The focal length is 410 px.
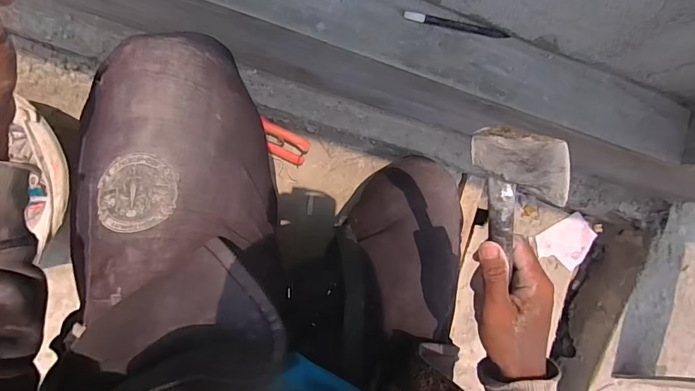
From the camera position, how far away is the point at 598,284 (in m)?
0.819

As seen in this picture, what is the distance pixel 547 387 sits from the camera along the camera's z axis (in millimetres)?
333

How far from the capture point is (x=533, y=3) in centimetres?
42.5

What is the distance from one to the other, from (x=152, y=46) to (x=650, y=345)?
939mm

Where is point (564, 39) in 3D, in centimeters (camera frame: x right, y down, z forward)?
(25.1, -18.0, 47.7)

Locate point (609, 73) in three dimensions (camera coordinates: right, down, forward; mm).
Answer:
(325, -151, 512)

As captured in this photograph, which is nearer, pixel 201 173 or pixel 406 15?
pixel 201 173

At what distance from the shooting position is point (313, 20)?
45.3 cm

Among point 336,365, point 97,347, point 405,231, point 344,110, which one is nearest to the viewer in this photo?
point 97,347

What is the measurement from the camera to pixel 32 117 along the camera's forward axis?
490 millimetres

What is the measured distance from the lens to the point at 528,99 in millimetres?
505

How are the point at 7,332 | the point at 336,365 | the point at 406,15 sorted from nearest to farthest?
1. the point at 7,332
2. the point at 336,365
3. the point at 406,15

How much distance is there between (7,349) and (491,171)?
1.212 feet

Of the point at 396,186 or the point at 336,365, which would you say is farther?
the point at 396,186

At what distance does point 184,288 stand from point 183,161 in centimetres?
10.8

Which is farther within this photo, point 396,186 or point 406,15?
point 396,186

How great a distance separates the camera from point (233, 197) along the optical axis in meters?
0.386

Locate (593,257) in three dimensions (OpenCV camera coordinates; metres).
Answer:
(0.506, 0.127, 0.850)

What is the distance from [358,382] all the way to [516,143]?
28.4 centimetres

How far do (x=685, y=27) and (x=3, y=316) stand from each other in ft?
2.032

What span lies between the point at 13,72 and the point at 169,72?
0.115m

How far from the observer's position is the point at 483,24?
0.486 m

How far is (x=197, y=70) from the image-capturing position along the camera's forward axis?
37.2 centimetres
